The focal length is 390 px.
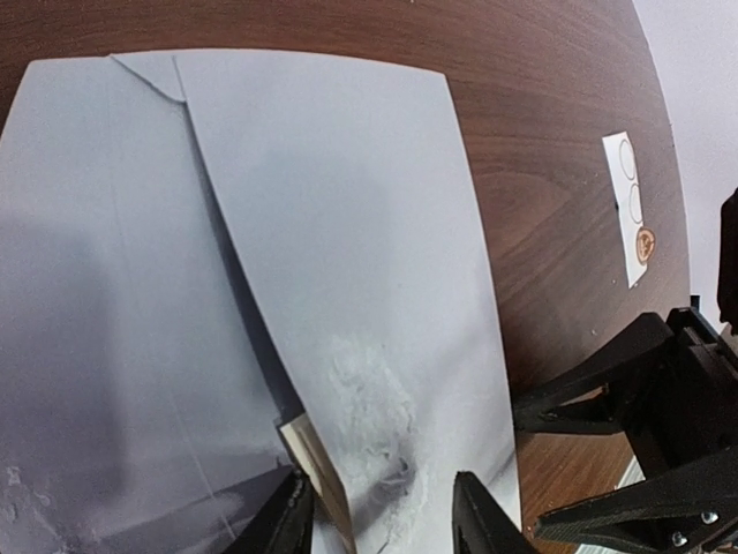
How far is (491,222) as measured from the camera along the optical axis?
0.14 metres

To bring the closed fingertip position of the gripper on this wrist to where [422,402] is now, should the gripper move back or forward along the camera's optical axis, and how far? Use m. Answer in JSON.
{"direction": "forward", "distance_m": 0.023}

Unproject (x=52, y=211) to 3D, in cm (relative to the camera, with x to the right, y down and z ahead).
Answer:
(-6.7, -1.6, 5.9)

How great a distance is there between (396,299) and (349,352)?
21mm

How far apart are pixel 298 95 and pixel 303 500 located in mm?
102

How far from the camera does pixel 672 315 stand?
147 millimetres

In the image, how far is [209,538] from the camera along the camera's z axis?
0.257 feet

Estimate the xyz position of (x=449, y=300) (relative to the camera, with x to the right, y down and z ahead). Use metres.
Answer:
(0.023, 0.004, 0.125)

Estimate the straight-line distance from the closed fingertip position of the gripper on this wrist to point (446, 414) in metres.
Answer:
0.04

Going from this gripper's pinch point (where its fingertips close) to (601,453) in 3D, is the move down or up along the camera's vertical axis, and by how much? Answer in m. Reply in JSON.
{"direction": "down", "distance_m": 0.067}

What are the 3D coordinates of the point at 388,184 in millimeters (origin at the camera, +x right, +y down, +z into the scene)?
(3, -30, 110)

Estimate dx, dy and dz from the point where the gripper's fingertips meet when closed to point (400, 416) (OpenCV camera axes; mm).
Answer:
(5, -16, 17)

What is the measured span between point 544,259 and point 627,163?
0.574ft

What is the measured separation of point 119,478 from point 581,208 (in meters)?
0.23

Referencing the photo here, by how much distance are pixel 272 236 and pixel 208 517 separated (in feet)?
0.23

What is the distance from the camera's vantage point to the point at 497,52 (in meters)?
0.15

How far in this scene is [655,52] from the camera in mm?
433

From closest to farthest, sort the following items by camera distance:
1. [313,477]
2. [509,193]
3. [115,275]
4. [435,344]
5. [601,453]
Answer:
[115,275], [313,477], [435,344], [509,193], [601,453]

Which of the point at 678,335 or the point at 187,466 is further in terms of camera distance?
the point at 678,335

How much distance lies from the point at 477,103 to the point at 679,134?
56.9cm

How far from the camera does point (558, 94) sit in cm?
18.6

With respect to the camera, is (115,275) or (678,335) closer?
(115,275)

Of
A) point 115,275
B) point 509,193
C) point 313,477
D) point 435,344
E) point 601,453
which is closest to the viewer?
point 115,275

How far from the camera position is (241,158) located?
0.08m

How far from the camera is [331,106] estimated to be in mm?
98

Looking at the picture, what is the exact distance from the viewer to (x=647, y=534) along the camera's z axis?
10.5 centimetres

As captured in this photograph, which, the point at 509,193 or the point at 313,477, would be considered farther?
the point at 509,193
